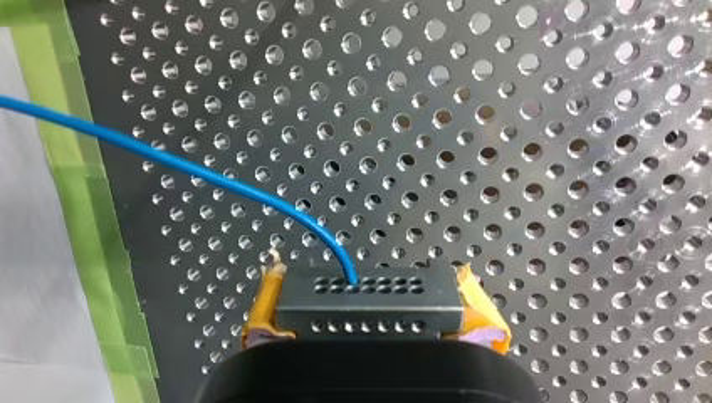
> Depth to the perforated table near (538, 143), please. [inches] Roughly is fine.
around 9 inches
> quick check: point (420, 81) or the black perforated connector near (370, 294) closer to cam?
the black perforated connector near (370, 294)
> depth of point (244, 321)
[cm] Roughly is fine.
around 32 centimeters
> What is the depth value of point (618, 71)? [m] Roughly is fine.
around 0.22 meters
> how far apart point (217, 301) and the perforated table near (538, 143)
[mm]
around 209 millimeters
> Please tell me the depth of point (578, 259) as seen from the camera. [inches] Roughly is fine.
around 10 inches
